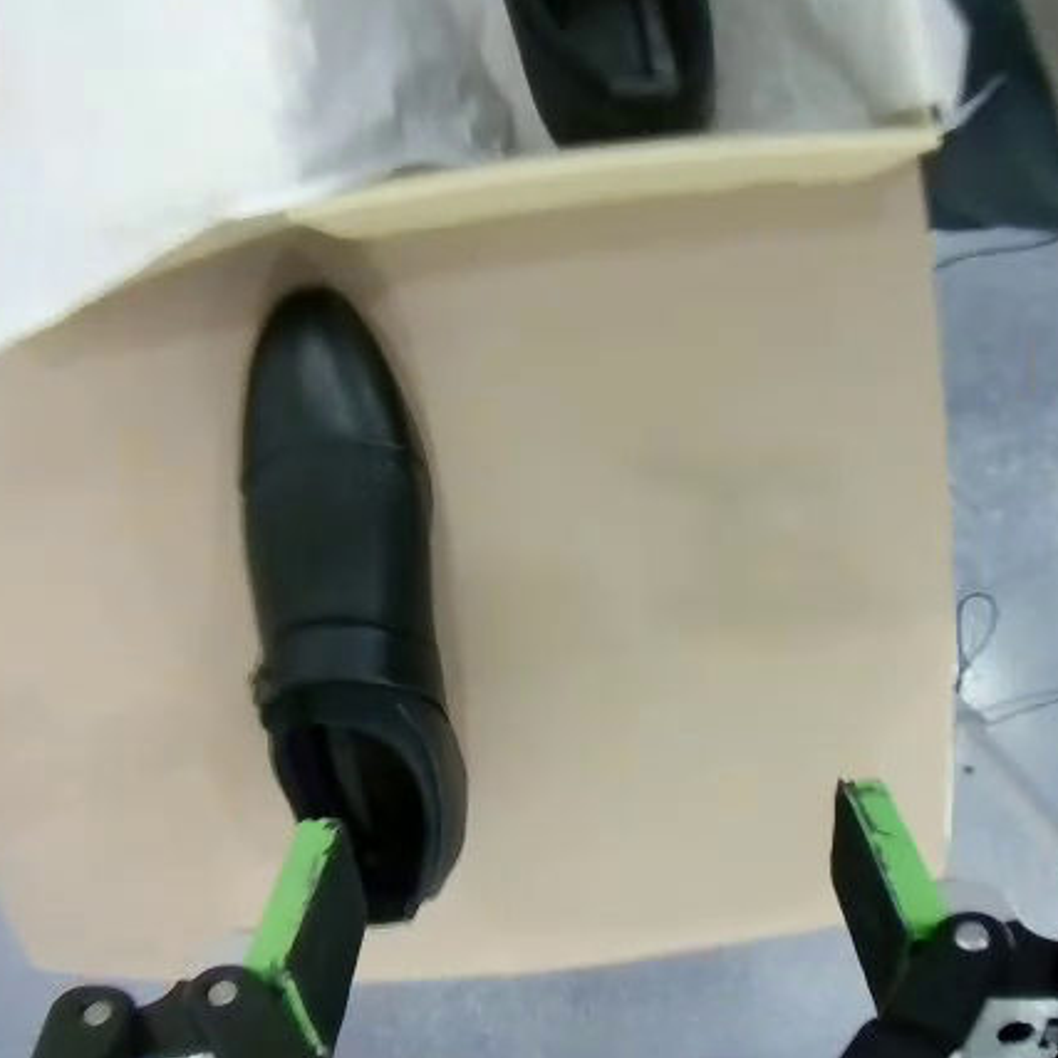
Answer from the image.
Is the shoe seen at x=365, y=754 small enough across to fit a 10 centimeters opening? Yes.
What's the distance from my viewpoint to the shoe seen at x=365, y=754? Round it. 35 centimeters.
